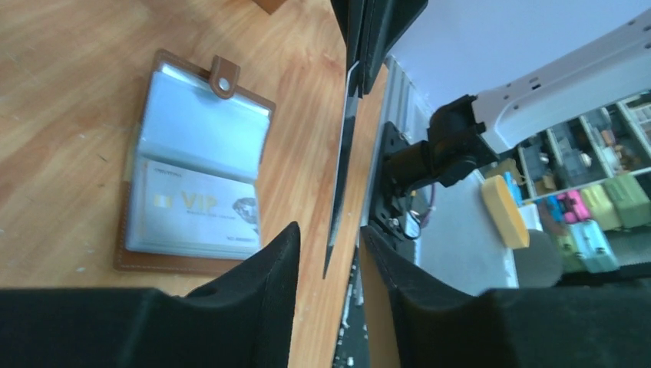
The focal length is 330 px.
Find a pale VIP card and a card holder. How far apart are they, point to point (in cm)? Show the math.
Pale VIP card: pixel (197, 211), depth ≈ 23.1 cm
Card holder: pixel (220, 77), depth ≈ 25.0 cm
Gap across the image ≈ 10.1 cm
Depth gap = 25.0 − 23.1 = 1.9 cm
Total distance = √(gap across the image² + depth gap²) = √(10.1² + 1.9²) = 10.3 cm
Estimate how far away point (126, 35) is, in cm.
25.0
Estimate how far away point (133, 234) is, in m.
0.196
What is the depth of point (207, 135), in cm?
25.1
